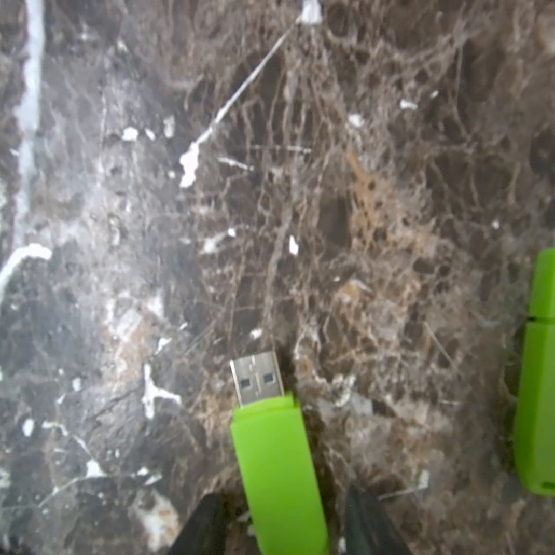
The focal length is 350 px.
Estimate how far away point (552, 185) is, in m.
0.09
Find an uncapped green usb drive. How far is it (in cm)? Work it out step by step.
Pixel: (277, 470)
Edge pixels: (241, 473), (311, 456)
Size in the image = √((311 - 241)² + (473 - 456)²) = 72 px
Actual size ≈ 1.8 cm
Depth = focal length × actual size / size in the image = 350 × 1.8 / 72 = 8.8 cm
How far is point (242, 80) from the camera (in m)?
0.09
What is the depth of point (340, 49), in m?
0.09
